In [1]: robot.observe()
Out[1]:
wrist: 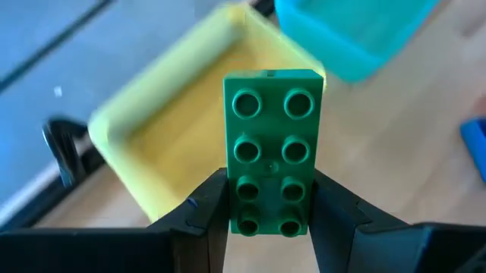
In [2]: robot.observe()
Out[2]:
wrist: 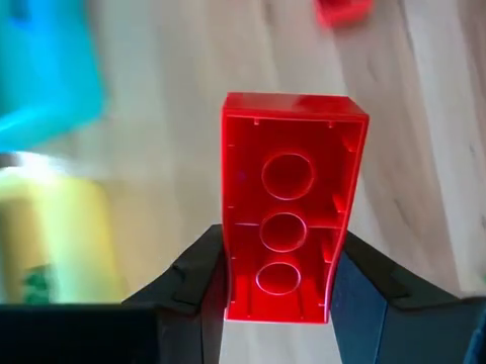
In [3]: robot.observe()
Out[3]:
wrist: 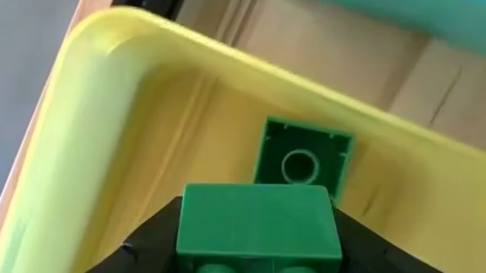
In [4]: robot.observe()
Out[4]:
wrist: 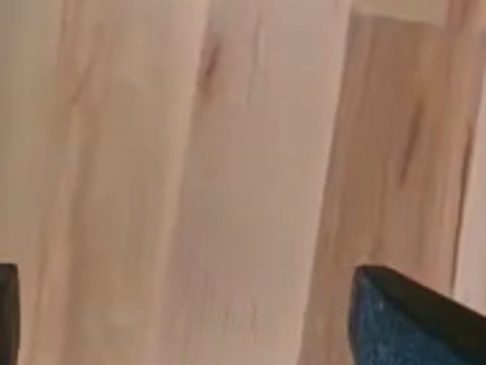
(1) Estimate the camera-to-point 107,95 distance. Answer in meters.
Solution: 0.247
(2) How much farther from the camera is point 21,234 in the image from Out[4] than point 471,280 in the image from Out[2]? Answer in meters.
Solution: 0.051
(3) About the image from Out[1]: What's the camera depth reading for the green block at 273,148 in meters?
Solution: 0.083
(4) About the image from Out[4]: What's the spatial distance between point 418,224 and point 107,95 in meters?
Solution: 0.103
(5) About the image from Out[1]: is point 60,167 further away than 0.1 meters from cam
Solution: yes
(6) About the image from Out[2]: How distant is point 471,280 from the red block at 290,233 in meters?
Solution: 0.171
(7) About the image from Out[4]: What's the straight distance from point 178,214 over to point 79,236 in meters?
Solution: 0.031
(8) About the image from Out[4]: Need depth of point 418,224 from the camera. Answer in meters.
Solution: 0.261
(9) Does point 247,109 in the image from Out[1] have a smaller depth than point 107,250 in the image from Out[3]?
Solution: yes
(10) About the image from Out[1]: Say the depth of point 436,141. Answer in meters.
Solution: 0.243
